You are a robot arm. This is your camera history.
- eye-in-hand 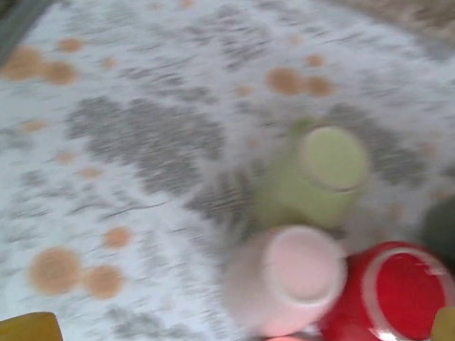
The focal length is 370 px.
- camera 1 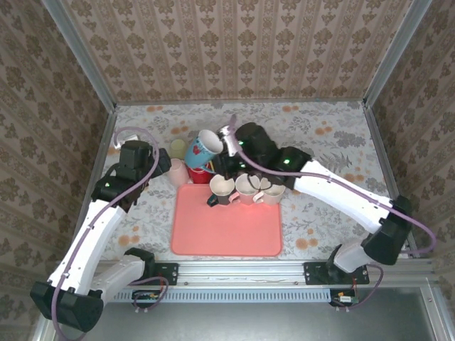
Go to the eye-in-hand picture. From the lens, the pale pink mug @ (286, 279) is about 23 cm away.
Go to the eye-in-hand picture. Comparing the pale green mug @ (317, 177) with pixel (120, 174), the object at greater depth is pixel (120, 174).
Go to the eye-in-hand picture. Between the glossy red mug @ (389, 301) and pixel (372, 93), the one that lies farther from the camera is pixel (372, 93).
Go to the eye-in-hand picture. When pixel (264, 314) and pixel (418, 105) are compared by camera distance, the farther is pixel (418, 105).
